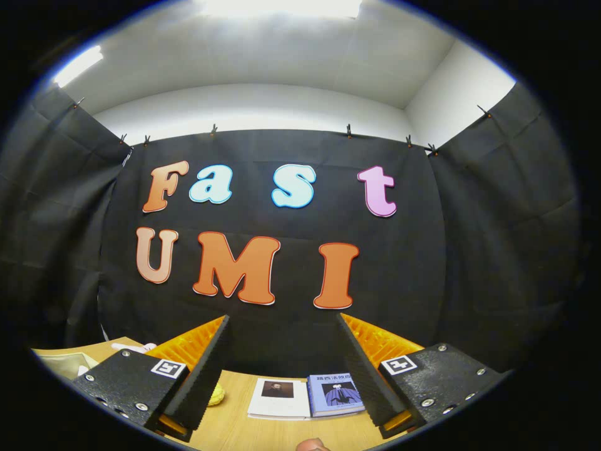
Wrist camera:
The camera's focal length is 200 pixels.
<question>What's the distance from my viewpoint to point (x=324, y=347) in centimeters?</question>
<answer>76</answer>
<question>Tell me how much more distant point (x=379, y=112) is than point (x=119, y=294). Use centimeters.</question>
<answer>85</answer>
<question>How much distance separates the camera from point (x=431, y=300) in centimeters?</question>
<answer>82</answer>
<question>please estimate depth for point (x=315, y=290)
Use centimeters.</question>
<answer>85</answer>
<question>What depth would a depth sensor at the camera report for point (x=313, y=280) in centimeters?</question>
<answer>86</answer>
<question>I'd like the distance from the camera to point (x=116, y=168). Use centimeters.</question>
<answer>107</answer>
